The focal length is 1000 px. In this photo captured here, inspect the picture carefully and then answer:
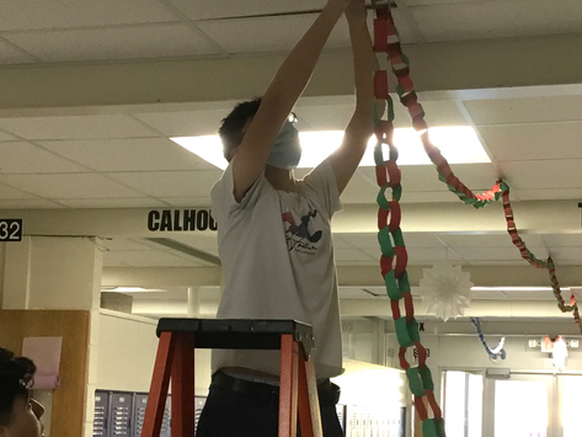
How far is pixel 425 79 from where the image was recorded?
3.36m

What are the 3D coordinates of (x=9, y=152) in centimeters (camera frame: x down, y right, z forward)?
(-32, -139, 502)

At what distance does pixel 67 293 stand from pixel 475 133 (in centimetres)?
316

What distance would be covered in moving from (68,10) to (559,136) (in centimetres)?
225

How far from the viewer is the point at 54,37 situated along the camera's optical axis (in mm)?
3432

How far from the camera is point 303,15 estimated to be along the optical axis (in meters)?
3.13

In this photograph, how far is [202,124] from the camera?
4433 millimetres

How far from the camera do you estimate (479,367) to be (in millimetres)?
14198

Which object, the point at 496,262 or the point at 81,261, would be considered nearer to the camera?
the point at 81,261

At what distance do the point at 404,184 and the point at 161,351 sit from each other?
3557mm

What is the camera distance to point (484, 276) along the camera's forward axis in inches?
326

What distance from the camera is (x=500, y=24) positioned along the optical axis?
10.5ft

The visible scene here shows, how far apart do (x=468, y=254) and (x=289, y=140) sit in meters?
5.67

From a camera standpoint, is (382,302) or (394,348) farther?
(394,348)

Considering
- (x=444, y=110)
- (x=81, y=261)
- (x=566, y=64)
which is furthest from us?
(x=81, y=261)

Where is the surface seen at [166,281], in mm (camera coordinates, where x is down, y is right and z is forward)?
(560, -1099, 8880)

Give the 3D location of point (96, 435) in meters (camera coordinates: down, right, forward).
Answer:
(1.37, -1.23, 6.27)

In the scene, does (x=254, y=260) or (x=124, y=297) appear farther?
(x=124, y=297)

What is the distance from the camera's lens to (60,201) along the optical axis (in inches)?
245

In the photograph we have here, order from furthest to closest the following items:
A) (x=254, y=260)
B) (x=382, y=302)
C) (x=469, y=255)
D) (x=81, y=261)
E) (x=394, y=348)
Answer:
(x=394, y=348)
(x=382, y=302)
(x=469, y=255)
(x=81, y=261)
(x=254, y=260)

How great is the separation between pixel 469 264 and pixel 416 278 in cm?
46

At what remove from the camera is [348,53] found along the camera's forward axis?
3.39 metres

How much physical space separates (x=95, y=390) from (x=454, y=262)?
334 centimetres
